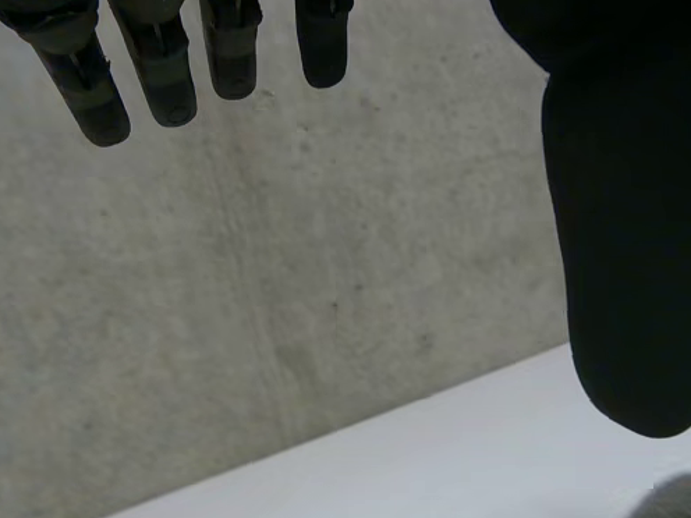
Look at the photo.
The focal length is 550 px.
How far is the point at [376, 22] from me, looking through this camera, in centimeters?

Its depth is about 74.3 centimeters.

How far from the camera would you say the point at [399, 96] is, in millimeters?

About 748 millimeters.

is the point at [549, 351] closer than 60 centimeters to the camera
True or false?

False.

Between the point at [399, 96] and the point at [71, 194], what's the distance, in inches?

Close to 16.8 inches.

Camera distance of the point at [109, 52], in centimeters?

60.8 centimeters or so.

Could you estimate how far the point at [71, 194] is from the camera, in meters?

Looks like 0.583 meters.

